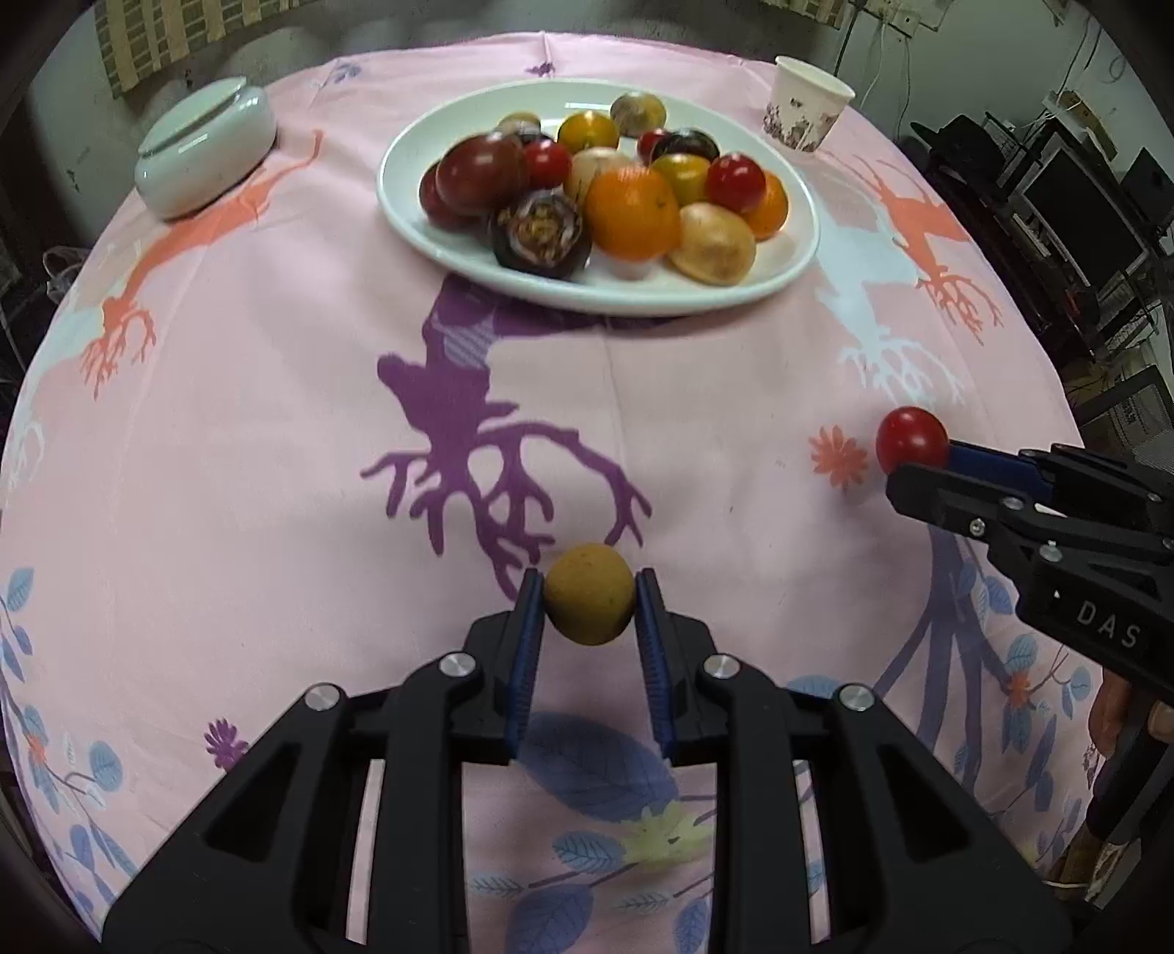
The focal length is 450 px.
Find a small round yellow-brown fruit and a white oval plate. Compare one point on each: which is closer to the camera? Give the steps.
Small round yellow-brown fruit: at (588, 591), depth ~ 11.0 cm
White oval plate: at (642, 296), depth ~ 16.3 cm
Depths: 11.0 < 16.3
Closer to the camera: small round yellow-brown fruit
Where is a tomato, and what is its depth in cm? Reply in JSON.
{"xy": [910, 435], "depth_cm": 12.4}
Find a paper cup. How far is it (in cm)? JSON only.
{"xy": [800, 107], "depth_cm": 24.6}
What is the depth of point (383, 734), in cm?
6.4
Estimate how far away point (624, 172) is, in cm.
16.3
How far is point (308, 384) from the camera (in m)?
0.171
